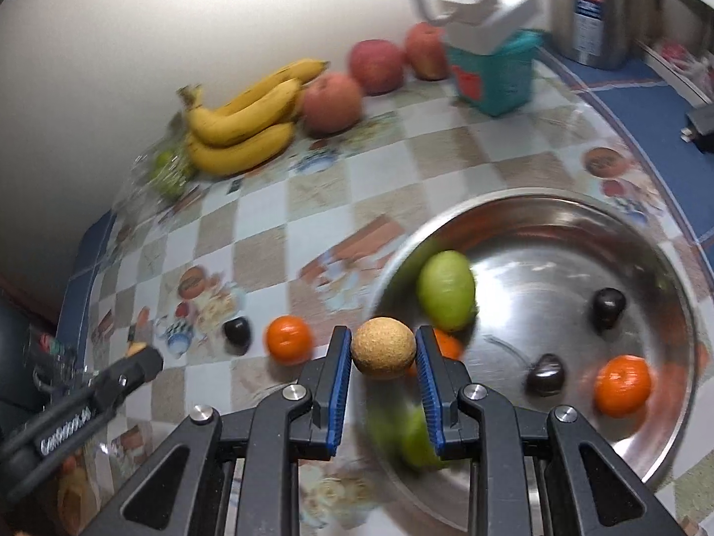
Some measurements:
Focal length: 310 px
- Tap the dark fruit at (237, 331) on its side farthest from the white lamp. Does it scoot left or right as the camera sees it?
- Right
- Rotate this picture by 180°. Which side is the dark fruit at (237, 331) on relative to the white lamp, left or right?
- Right
